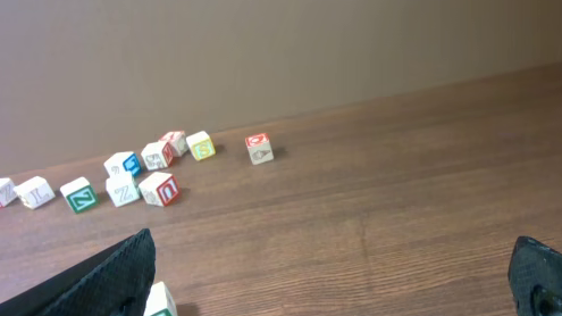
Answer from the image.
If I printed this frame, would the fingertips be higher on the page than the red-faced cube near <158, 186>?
No.

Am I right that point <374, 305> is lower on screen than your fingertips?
Yes.

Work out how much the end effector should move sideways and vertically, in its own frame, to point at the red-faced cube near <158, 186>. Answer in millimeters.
You'd move 214 millimeters left and 189 millimeters down.

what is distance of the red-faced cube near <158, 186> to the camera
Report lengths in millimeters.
It's roughly 446 millimeters from the lens.

